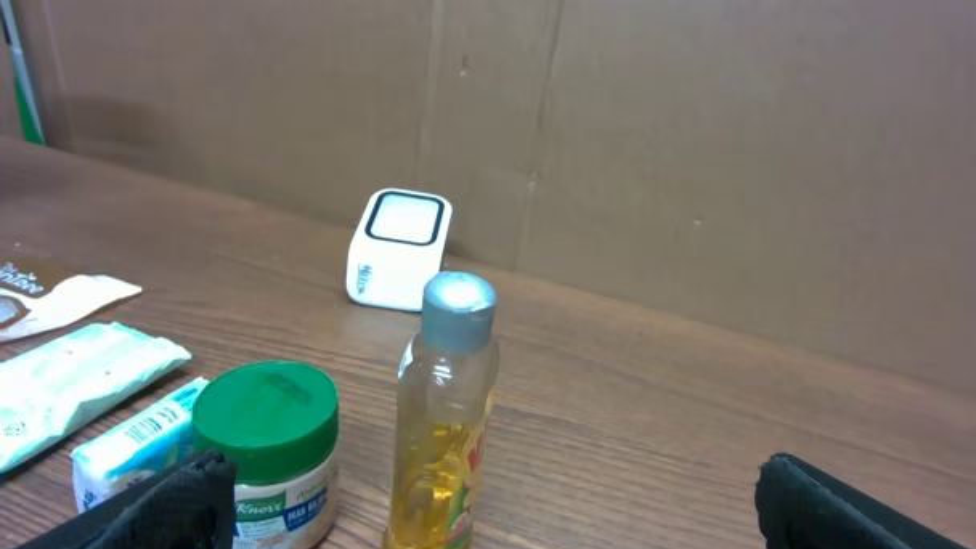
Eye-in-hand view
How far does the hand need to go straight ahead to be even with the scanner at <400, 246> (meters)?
Estimated 0.407 m.
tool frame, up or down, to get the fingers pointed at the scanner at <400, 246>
It's down.
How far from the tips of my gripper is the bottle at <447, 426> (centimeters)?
The gap is 13.6 cm.
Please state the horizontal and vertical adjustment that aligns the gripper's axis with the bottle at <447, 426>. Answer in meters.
It's 0.027 m left and 0.077 m down in the gripper's frame.
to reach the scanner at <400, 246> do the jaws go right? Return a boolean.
false
